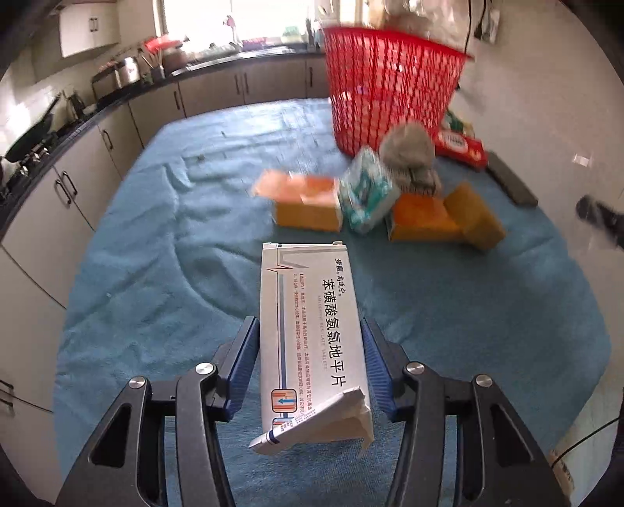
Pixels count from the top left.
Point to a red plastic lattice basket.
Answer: (390, 86)
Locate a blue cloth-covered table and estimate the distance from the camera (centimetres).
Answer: (156, 273), 19 centimetres
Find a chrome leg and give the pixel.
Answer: I'd need a view that shows the chrome leg, and this one doesn't.
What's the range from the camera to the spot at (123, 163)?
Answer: The depth is 95 centimetres.
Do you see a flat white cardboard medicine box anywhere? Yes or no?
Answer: Yes
